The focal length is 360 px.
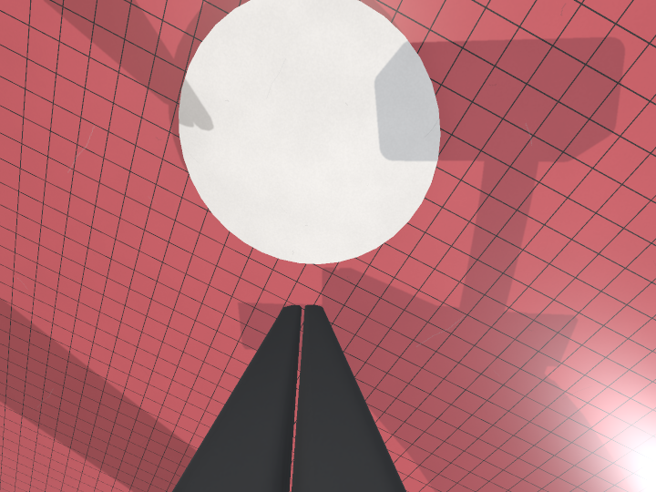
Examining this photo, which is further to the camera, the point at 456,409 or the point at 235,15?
the point at 456,409

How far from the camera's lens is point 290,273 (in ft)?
0.528

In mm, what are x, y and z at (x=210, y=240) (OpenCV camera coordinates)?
(-52, -2, 160)

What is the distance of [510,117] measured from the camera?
0.122 meters

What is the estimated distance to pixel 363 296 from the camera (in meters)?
0.160

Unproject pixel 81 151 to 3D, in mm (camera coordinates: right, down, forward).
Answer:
(-103, -39, 152)

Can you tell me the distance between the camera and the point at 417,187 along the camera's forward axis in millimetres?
132

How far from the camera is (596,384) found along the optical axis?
16.0cm

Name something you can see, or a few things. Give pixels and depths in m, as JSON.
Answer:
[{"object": "coaster", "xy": [309, 128], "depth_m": 0.129}]

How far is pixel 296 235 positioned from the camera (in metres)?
0.148

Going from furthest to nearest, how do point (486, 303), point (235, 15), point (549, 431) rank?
point (549, 431) → point (486, 303) → point (235, 15)

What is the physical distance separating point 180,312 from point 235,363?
0.039 metres

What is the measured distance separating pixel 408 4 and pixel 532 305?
12.2cm

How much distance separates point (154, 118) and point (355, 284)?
0.105m

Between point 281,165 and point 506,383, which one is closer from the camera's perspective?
point 281,165

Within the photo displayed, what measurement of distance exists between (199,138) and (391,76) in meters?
0.074

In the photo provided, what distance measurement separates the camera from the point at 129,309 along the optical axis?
18.5 cm

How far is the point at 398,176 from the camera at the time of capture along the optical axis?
132 millimetres
